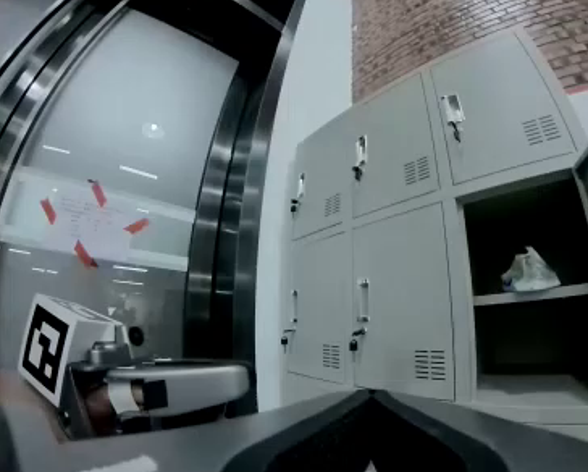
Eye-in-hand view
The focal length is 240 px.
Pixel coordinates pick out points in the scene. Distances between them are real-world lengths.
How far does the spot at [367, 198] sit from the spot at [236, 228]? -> approx 17.6 in
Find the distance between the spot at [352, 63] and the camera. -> It's roughly 66.7 in from the lens.
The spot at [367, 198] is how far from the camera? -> The depth is 25.3 in.
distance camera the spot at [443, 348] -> 14.6 in from the camera.
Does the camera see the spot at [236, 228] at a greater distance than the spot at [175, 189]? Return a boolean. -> false
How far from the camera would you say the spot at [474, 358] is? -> Roughly 12.7 in.
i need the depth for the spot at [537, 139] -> Roughly 12.2 in.
